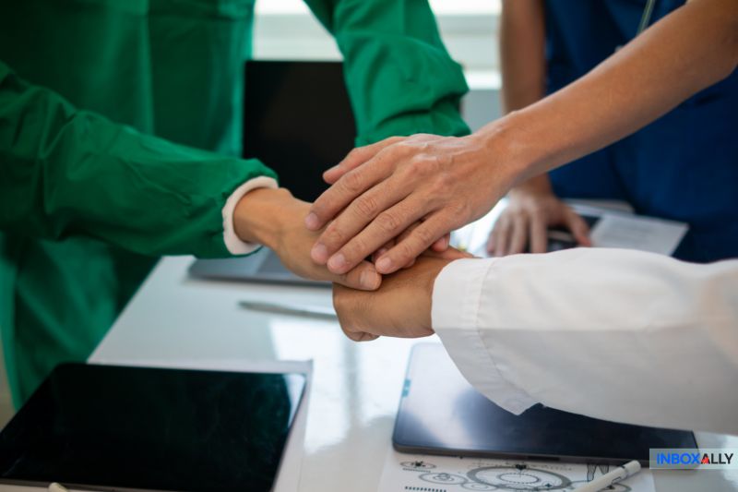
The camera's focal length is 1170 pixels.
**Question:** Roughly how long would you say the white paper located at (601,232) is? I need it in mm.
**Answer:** 248

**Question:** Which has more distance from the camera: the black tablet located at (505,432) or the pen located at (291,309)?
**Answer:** pen

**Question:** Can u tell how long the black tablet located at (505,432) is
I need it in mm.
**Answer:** 242

